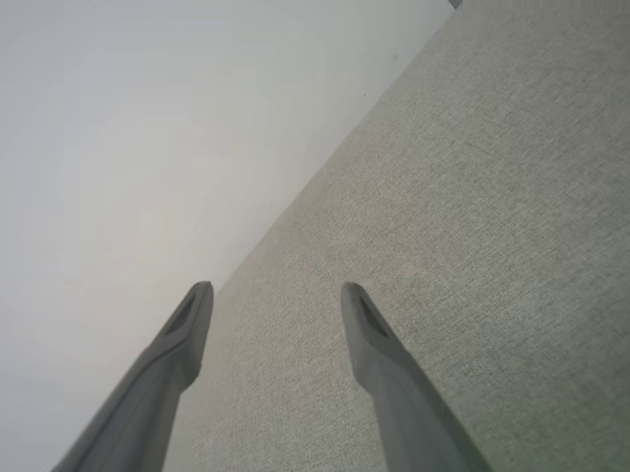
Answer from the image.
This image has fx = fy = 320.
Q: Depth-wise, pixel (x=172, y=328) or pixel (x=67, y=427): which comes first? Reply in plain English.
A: I'd say pixel (x=172, y=328).
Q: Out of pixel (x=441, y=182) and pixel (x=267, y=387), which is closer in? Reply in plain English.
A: Pixel (x=441, y=182) sits closer.
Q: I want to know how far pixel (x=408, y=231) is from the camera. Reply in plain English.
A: Its depth is about 22 cm.
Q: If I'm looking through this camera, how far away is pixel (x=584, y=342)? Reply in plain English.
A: The camera is 13 cm from pixel (x=584, y=342).
